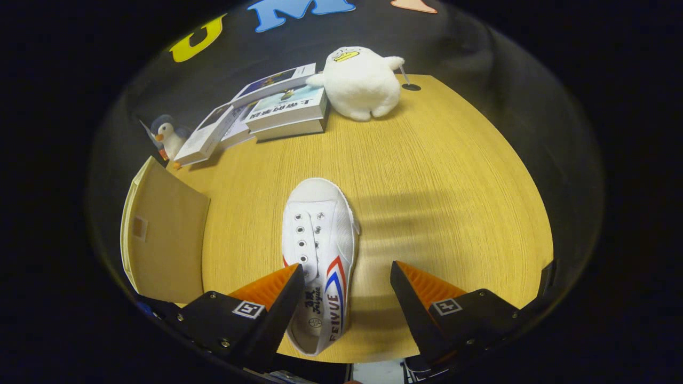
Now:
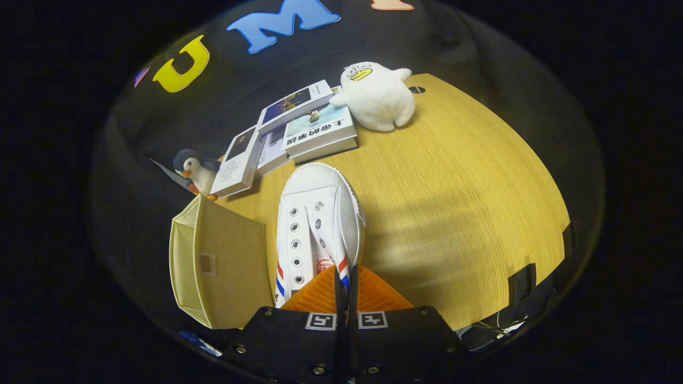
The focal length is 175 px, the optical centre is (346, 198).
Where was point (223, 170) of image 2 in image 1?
[191, 139]
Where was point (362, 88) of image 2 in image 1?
[342, 70]
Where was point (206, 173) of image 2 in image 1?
[176, 139]
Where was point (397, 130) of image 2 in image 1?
[373, 121]
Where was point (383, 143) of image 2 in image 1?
[352, 131]
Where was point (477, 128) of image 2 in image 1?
[467, 134]
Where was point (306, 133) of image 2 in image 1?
[271, 109]
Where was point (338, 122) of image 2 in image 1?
[306, 101]
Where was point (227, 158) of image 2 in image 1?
[199, 127]
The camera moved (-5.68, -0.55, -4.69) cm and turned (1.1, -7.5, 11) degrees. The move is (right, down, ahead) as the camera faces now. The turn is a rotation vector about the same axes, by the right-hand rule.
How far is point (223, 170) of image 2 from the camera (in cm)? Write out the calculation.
In image 1: (191, 139)
Lens distortion: too large to triangulate
Depth ≈ 43.9 cm
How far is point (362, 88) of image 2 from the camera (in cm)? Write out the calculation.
In image 1: (342, 70)
Lens distortion: too large to triangulate
Depth ≈ 29.1 cm
